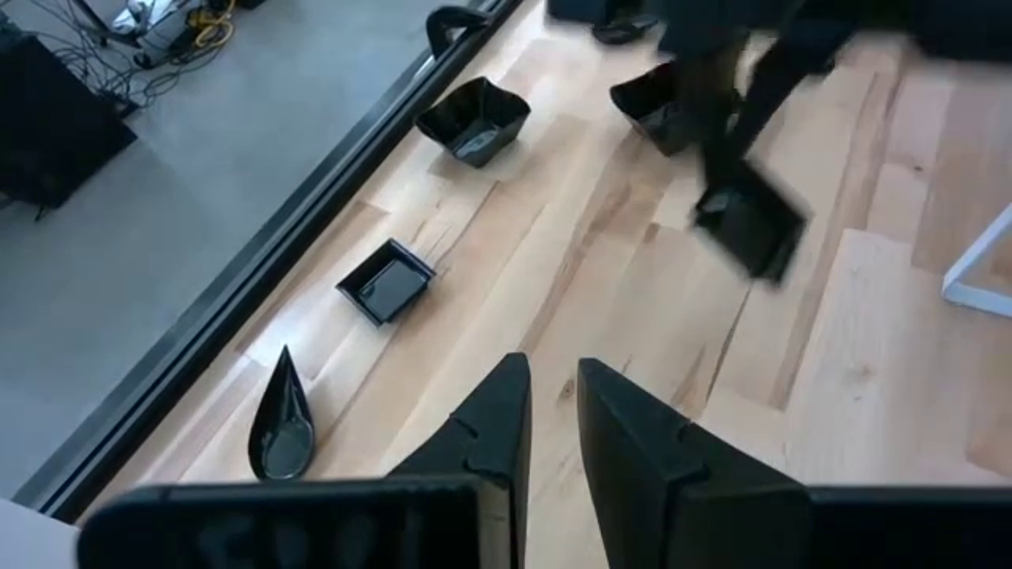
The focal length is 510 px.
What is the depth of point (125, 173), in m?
2.217
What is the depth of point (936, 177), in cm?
37.8
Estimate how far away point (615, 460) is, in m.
0.079
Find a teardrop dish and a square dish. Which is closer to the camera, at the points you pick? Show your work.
Teardrop dish: pixel (280, 425), depth ~ 36.7 cm
Square dish: pixel (385, 283), depth ~ 42.5 cm
Depths: 36.7 < 42.5
Closer to the camera: teardrop dish
